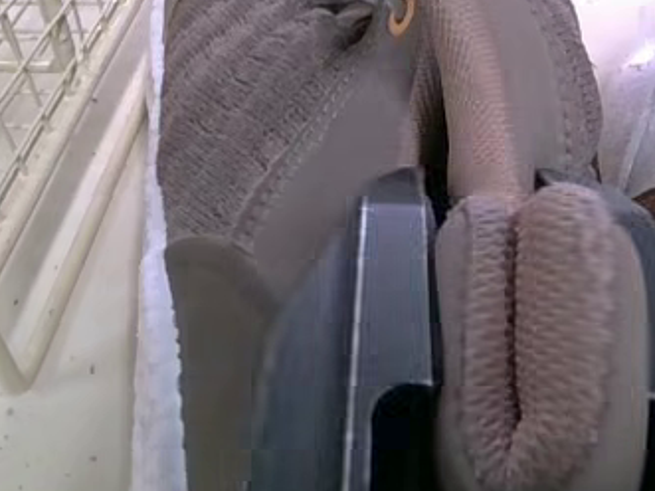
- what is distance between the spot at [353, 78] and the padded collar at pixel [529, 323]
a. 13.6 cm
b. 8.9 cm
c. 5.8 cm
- c. 5.8 cm
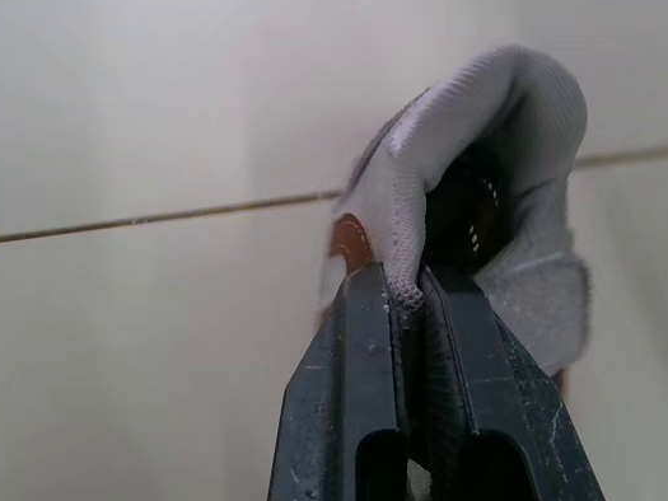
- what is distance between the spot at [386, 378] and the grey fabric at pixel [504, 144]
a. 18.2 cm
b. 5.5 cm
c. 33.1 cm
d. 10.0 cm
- b. 5.5 cm
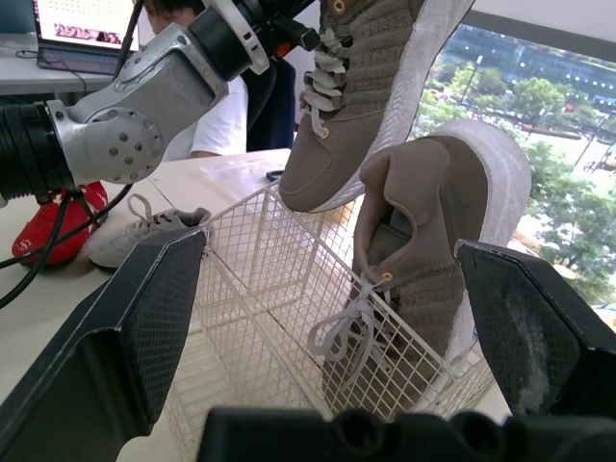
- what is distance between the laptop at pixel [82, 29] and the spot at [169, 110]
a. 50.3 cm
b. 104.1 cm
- b. 104.1 cm
